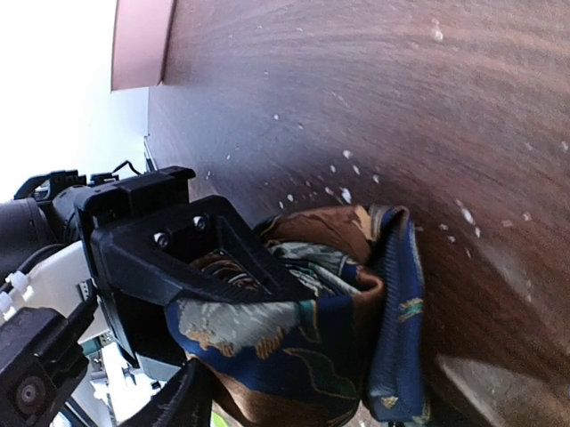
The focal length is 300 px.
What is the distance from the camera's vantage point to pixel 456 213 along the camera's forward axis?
0.075 m

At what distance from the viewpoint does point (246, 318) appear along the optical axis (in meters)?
0.072

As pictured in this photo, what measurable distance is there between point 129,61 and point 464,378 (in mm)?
485

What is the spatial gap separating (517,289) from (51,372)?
5.84 inches

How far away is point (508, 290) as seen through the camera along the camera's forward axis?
6.3 cm

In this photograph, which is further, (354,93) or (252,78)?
(252,78)

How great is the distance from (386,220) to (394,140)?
0.084 ft

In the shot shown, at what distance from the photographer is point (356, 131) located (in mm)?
103

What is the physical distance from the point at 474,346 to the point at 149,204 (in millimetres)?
136

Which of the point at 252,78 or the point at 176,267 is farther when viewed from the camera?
the point at 252,78

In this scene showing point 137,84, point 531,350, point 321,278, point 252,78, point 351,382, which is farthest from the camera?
point 137,84

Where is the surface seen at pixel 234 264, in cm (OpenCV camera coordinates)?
(-2.1, 2.1, 11.5)

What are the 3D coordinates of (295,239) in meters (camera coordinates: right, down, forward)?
(0.002, 0.011, 0.118)

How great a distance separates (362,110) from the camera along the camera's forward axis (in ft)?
0.326

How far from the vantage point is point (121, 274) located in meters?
0.097

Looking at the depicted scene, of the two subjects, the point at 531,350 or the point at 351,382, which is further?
the point at 351,382

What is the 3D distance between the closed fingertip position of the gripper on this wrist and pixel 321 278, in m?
0.034

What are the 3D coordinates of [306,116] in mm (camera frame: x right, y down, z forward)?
(8, -42, 127)

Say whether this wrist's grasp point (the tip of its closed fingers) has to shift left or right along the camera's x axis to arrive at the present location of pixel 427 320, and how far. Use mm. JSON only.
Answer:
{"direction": "right", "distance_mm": 43}

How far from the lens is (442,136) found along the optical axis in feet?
0.247

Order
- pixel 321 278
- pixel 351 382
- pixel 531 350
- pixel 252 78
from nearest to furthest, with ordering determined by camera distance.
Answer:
pixel 531 350
pixel 351 382
pixel 321 278
pixel 252 78

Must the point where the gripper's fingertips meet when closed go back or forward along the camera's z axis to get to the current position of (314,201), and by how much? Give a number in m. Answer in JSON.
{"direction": "forward", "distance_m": 0.039}

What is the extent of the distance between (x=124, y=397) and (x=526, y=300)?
3.908 metres

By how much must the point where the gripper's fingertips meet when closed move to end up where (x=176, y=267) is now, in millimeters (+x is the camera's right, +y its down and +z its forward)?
(-39, -36, 2)

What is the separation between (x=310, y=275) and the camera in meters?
0.104

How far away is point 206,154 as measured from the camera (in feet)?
0.837

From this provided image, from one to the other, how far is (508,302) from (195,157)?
28.1 cm
